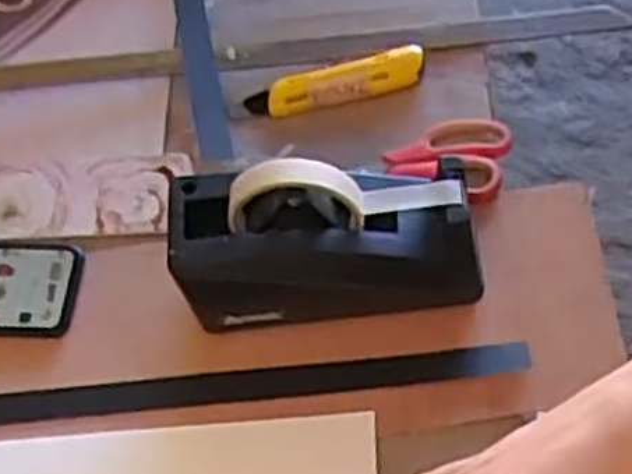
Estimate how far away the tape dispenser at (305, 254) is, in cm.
66.9
